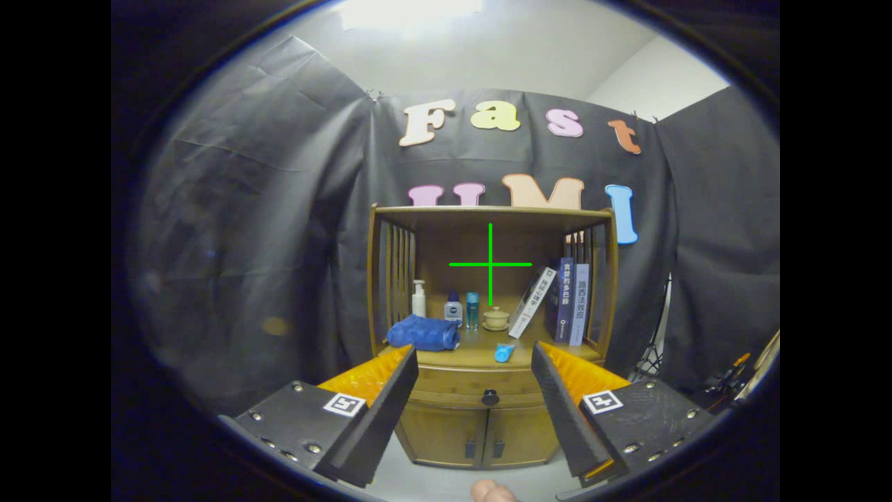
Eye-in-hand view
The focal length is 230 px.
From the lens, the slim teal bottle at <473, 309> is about 71.2 centimeters away.
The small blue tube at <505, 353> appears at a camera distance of 44.8 centimeters.
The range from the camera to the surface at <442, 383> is 42.3 centimeters.
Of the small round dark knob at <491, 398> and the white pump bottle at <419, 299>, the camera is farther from the white pump bottle.
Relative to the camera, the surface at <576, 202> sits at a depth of 83.0 centimeters.
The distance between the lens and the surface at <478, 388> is 40.8 centimeters.
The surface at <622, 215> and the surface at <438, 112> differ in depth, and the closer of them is the surface at <622, 215>.
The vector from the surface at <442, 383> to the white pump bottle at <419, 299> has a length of 34.6 centimeters.
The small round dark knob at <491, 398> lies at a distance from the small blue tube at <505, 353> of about 12.6 centimeters.
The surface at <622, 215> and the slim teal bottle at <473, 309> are 81.2 centimeters apart.
